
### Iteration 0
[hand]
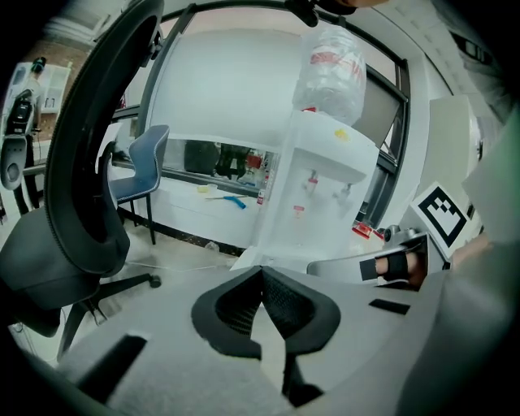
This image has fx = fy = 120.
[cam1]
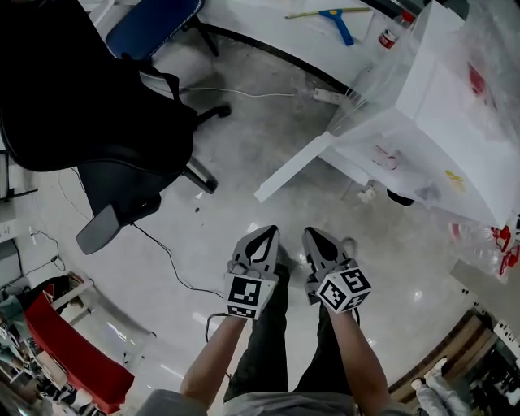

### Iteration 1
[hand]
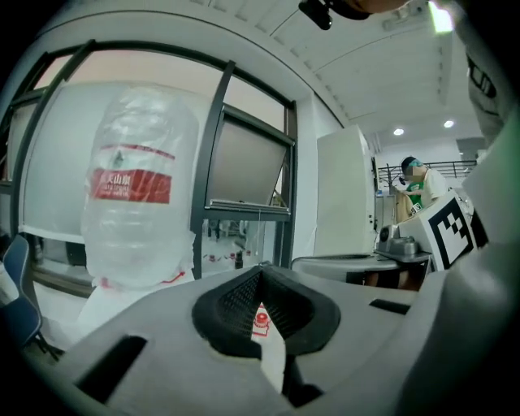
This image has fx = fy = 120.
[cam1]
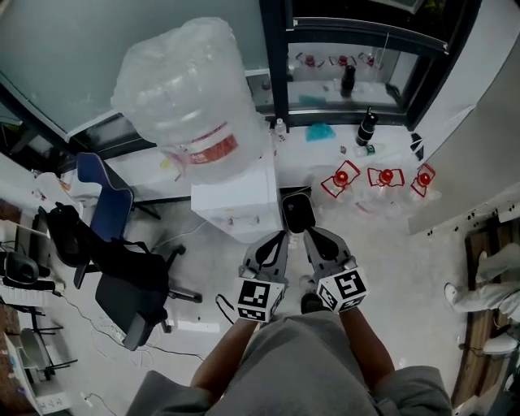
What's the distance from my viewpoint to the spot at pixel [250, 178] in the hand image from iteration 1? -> 112.9 cm.
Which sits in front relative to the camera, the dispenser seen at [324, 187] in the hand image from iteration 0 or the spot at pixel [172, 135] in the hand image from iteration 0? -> The dispenser seen at [324, 187] in the hand image from iteration 0.
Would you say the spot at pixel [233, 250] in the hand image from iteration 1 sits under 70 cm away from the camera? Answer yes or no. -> No.
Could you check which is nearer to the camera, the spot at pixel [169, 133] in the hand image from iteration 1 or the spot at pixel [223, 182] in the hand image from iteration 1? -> The spot at pixel [169, 133] in the hand image from iteration 1.
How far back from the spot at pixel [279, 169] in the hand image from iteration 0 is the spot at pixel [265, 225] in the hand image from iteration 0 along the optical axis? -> 5.8 cm.
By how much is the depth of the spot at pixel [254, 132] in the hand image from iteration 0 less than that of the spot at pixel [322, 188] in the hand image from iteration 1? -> 13.6 cm.
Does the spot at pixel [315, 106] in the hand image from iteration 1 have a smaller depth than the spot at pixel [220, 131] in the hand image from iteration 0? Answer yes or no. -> No.
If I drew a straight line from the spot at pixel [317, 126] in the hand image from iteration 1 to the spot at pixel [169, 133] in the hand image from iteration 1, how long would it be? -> 141.0 cm.
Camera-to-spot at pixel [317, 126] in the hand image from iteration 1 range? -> 111.7 cm.
